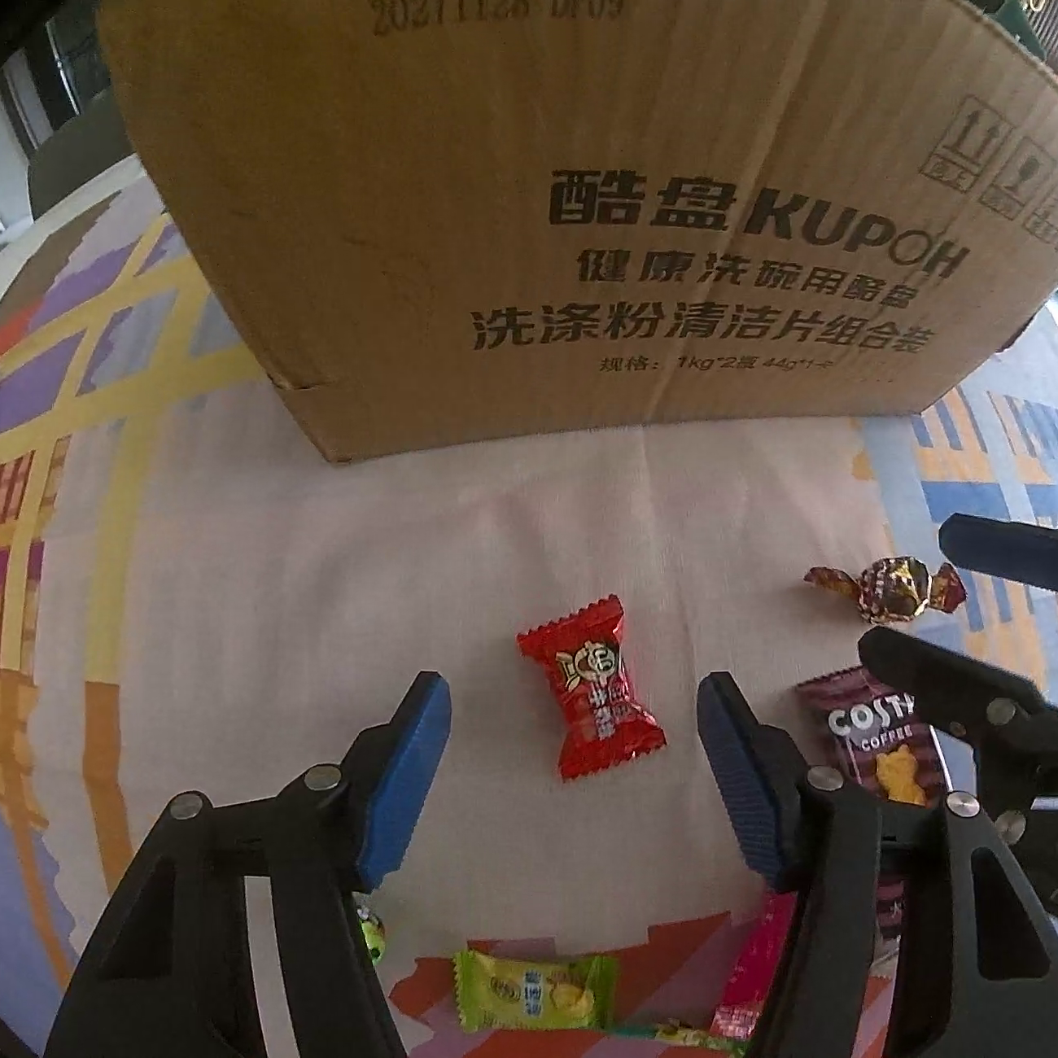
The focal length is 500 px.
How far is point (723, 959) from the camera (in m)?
0.107
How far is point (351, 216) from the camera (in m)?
0.062
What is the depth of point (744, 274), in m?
0.090
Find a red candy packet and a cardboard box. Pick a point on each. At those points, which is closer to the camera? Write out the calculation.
Red candy packet: pixel (609, 729), depth ≈ 11.6 cm
Cardboard box: pixel (460, 218), depth ≈ 6.9 cm
Depths: 6.9 < 11.6
Closer to the camera: cardboard box
